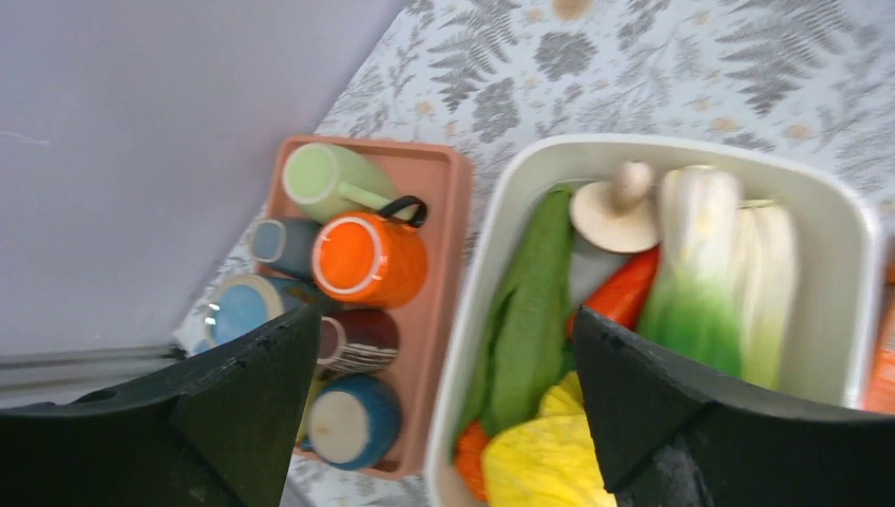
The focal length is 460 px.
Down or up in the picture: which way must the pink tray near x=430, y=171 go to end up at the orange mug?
down
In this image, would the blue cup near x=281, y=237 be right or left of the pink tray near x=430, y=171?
left
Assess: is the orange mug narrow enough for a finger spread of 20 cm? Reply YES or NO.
YES.
